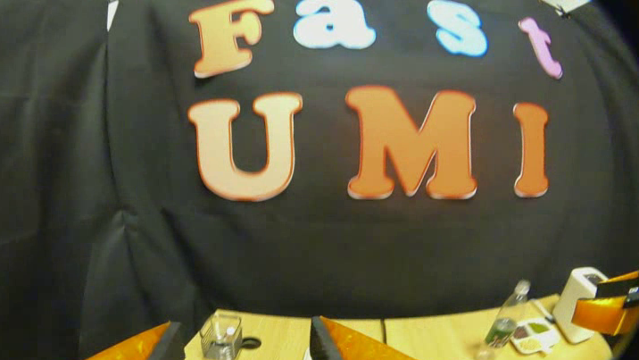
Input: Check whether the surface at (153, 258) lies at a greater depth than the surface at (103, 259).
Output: Yes.
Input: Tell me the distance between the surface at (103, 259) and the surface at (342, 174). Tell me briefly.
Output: About 67.9 centimeters.
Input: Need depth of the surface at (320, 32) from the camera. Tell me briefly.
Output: The depth is 57.6 centimeters.
